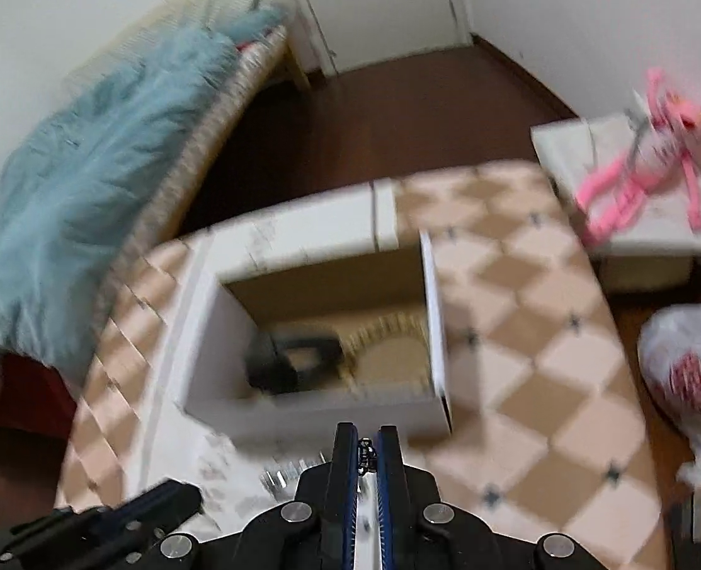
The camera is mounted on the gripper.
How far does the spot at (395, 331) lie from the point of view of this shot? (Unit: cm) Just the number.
30.9
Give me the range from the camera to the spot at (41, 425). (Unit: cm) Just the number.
63.1
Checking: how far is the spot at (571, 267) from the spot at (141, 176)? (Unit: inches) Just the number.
27.8
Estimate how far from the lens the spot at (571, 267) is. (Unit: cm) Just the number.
29.6
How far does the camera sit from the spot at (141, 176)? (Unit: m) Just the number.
0.644
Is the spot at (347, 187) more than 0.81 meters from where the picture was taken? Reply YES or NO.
YES
